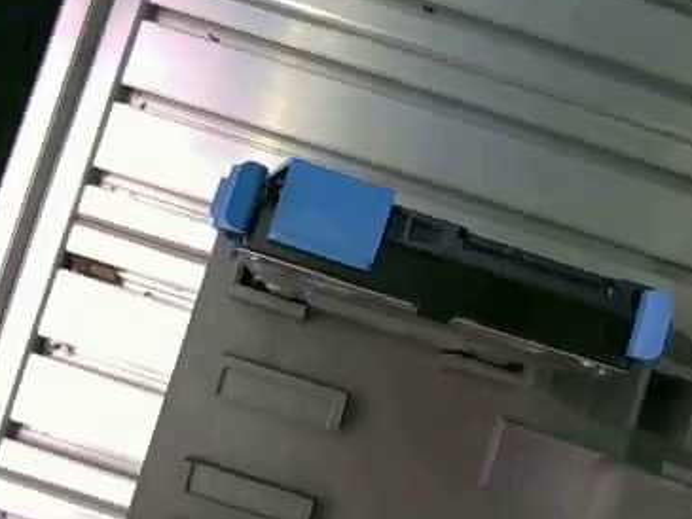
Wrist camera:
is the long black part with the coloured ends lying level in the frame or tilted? tilted, lower on the right
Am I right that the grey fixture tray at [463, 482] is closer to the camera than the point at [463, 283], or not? No
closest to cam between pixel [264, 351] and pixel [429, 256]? pixel [429, 256]
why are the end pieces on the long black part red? they're blue, not red
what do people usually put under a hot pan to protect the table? a trivet
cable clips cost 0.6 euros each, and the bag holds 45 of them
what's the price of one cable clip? 0.6 euros
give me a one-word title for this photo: workbench
